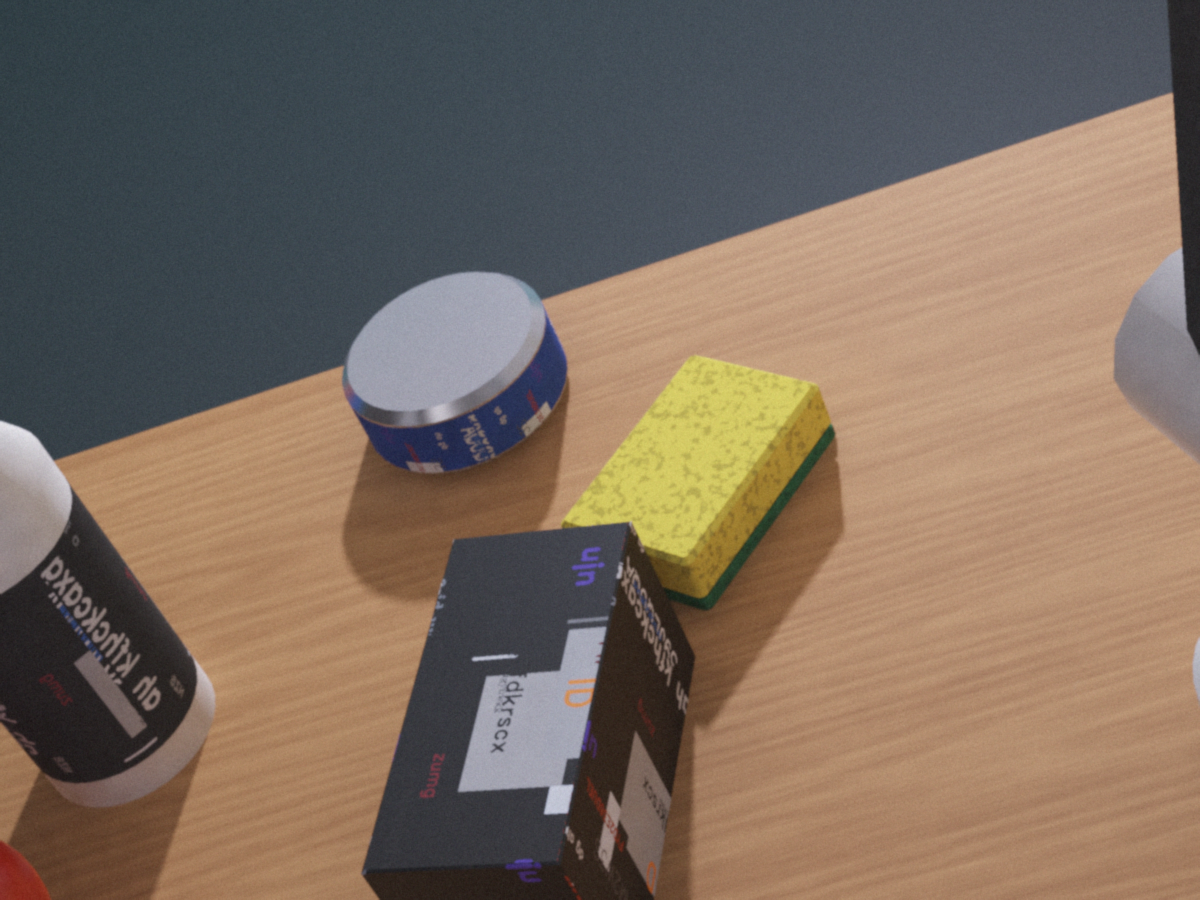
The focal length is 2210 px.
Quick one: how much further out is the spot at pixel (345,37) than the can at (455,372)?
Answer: That's about 177.6 centimeters.
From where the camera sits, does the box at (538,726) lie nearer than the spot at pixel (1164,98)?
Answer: yes
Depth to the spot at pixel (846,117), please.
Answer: Its depth is about 218.7 centimeters.
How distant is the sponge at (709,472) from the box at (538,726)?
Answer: Estimated: 14.8 centimeters.
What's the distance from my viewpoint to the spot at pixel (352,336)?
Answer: 220.3 centimeters from the camera.
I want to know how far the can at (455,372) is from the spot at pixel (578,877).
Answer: Just about 26.6 centimeters.
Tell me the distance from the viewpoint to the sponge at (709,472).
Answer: Approximately 76.9 centimeters.
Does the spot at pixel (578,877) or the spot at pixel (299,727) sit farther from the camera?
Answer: The spot at pixel (299,727), it's more distant.
